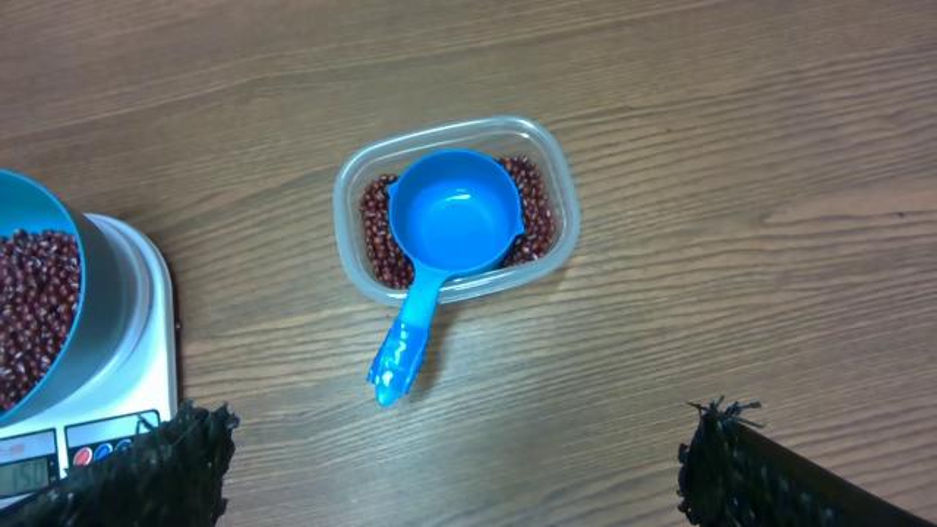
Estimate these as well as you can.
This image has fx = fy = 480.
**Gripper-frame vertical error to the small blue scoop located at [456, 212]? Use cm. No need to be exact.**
down 5 centimetres

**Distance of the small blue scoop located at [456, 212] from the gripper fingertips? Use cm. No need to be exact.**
28 centimetres

